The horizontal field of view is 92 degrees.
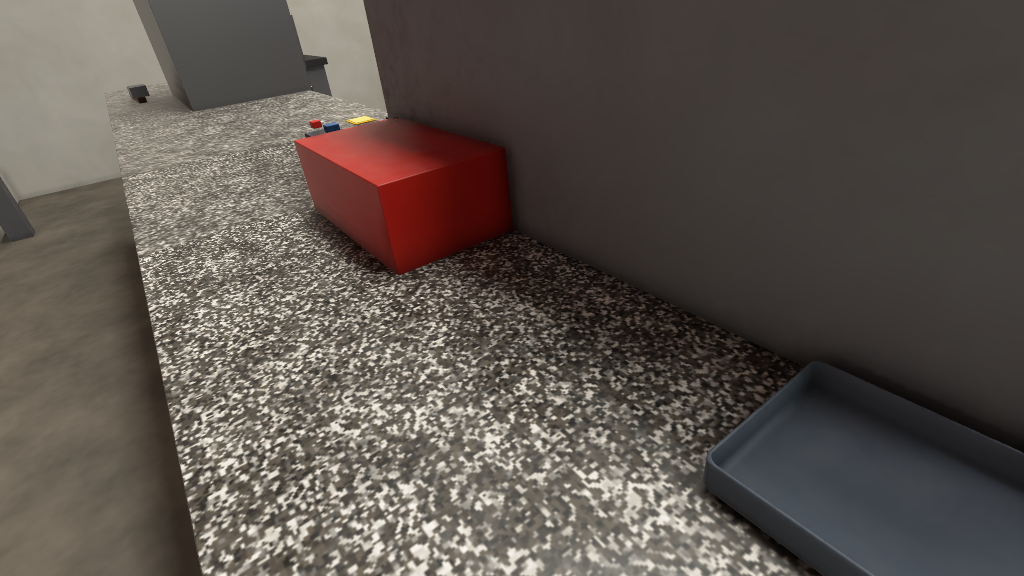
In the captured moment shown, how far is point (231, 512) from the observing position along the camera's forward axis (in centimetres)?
38.4

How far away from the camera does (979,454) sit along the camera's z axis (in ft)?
1.154

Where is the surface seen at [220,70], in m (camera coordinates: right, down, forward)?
(-1.217, -0.908, 2.079)

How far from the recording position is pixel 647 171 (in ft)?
1.719

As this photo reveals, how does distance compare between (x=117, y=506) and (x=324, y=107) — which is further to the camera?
(x=324, y=107)

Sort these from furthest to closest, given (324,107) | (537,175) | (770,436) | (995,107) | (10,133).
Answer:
(10,133), (324,107), (537,175), (770,436), (995,107)

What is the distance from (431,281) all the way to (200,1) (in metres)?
2.043

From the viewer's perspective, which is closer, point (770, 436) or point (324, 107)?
point (770, 436)

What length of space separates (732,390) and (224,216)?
36.75 inches

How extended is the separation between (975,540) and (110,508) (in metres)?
1.989

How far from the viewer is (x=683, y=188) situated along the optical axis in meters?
0.496

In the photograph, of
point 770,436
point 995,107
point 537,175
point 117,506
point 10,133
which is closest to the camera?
point 995,107

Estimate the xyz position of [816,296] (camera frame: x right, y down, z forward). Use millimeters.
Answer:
(262, 7, 428)

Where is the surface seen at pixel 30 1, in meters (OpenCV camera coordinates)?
(-3.937, -2.343, 4.072)

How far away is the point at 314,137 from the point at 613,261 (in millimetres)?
589

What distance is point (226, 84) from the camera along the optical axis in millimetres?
2109

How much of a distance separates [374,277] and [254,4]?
2.004 metres

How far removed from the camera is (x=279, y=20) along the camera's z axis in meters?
2.139

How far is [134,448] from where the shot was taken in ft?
5.618

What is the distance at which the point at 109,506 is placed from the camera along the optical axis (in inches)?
59.60

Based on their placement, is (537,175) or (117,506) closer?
(537,175)

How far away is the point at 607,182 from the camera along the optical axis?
577mm

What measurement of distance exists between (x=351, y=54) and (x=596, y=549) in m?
6.343
